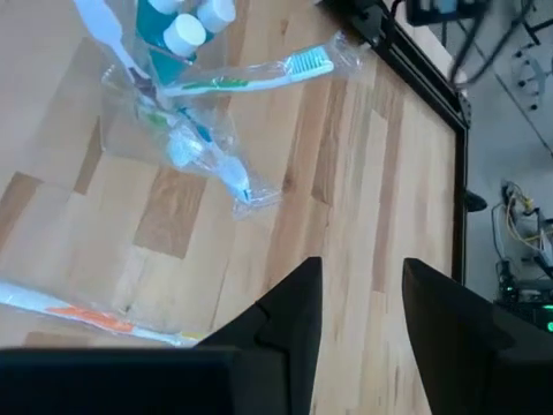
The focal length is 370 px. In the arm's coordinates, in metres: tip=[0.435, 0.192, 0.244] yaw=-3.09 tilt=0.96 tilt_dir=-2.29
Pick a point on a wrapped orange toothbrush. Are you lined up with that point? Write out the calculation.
Wrapped orange toothbrush: at (62, 310)
Where the gripper would land if lowered vertically: (106, 295)
Gap right in the image ≈ -0.027 m
Gap up in the image ≈ -0.012 m
Image right, in the arm's axes = (cos(yaw), sin(yaw)) = (cos(-3.09), sin(-3.09)) = (-0.999, -0.052)
Image up, in the arm's axes = (-sin(yaw), cos(yaw)) = (0.052, -0.999)
Move = gap right × image right + gap up × image up = -0.027 × (-0.999, -0.052) + (-0.012) × (0.052, -0.999) = (0.026, 0.013) m
Goal = tip + move = (0.435, 0.192) + (0.026, 0.013) = (0.461, 0.205) m
Length of the move = √(0.026² + 0.013²) = 0.029 m
Lined up (within 0.02 m)? 0.029 ≥ 0.02, so no
